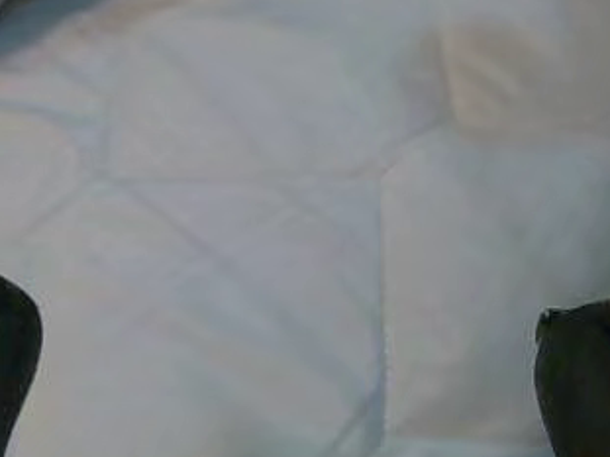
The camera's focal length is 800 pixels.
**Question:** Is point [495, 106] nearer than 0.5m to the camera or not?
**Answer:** Yes

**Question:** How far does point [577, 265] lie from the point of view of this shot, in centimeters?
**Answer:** 28.9cm

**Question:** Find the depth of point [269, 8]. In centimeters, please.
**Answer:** 32.1cm

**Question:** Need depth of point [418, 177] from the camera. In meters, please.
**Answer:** 0.287m

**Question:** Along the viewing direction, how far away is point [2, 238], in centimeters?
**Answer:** 27.5cm

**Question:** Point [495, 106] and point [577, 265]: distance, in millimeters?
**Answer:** 64mm

